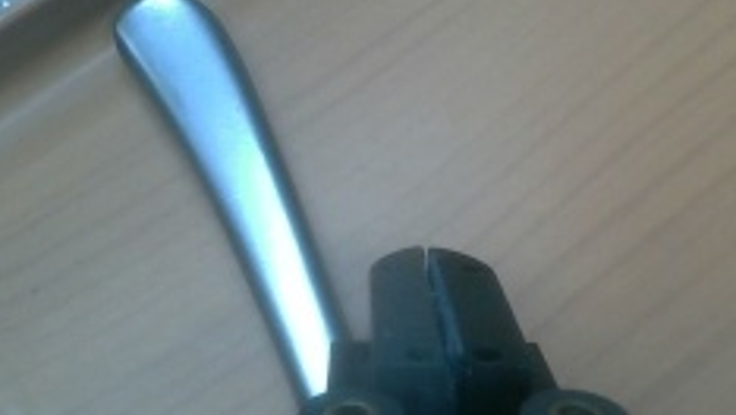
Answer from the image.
**Roughly how far is the point at (136, 403) from the point at (366, 146) in the actual scene? Use a full sentence.**
Measured in 3D, the distance from the point at (136, 403) to the point at (366, 146) is 5.9 cm.

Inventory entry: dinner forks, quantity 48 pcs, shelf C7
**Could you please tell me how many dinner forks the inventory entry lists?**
48 pcs

**Estimate the camera's range to the point at (136, 403). Use a full sentence.**
Looking through the camera, the point at (136, 403) is about 10.8 cm away.

**How much distance separates the camera from the metal utensil handle at pixel (218, 149)? Use a full sentence.**
The camera sees the metal utensil handle at pixel (218, 149) at a depth of 11.9 cm.

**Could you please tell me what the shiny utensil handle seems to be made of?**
Metal

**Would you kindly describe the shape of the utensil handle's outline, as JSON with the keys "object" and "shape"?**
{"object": "utensil handle", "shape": "long and gently curved with a rounded end"}

**Give the depth of the point at (102, 143) relative to the camera. Use a full sentence.**
The point at (102, 143) has a depth from the camera of 12.1 cm.

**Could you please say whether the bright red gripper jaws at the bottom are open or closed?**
The jaws are black, not red, and look nearly closed.

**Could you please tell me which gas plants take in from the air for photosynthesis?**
Carbon dioxide

